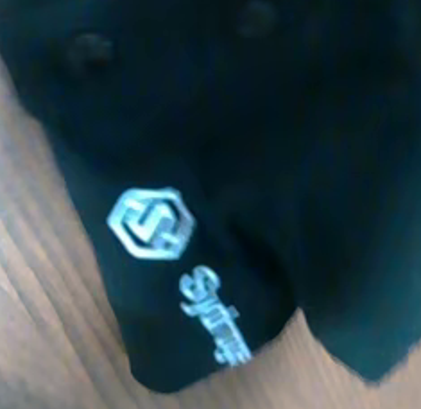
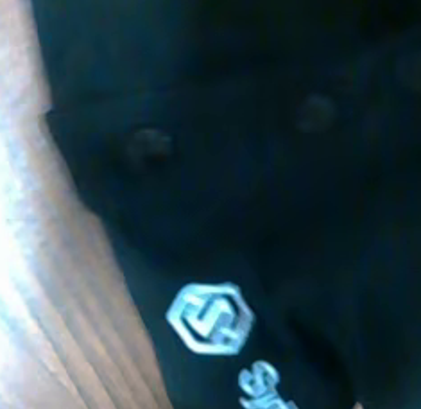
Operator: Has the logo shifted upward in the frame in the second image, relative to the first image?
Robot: no
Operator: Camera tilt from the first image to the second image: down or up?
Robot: up
